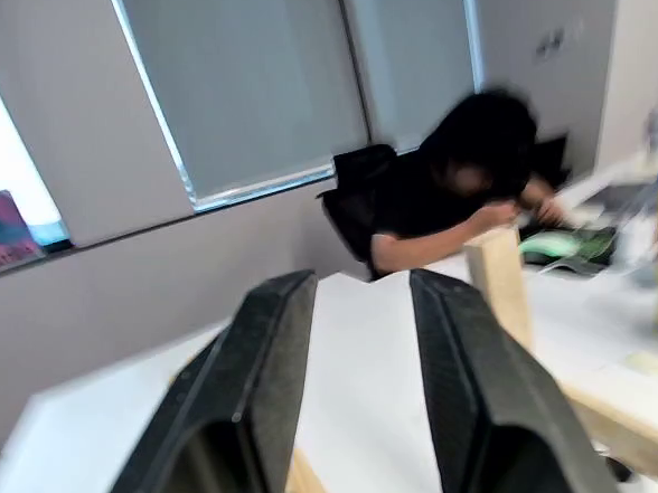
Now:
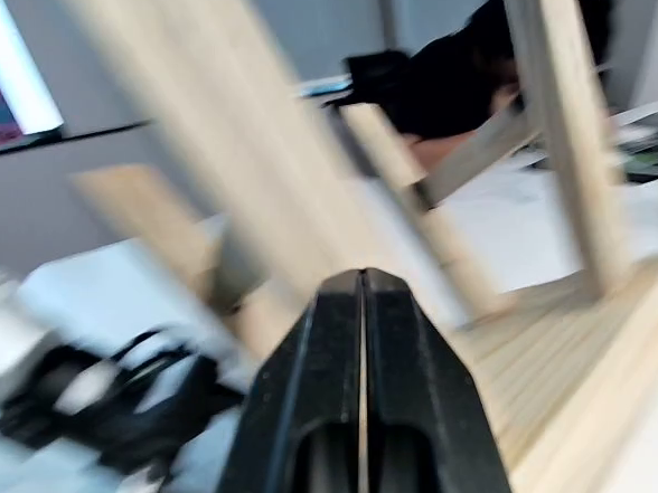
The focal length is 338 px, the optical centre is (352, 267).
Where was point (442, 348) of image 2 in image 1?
on the gripper
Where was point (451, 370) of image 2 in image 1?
on the gripper
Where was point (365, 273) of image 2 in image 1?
on the gripper
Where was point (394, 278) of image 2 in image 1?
on the gripper
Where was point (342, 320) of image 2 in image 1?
on the gripper
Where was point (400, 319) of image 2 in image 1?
on the gripper
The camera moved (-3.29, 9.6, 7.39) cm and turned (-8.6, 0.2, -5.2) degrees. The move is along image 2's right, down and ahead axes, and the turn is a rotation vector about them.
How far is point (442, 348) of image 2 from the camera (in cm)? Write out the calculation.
Same point in image 1: it moves with the camera, so can't triangulate
Estimated depth ~ 6.4 cm
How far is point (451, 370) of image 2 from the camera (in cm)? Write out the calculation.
Same point in image 1: it moves with the camera, so can't triangulate
Estimated depth ~ 6.2 cm
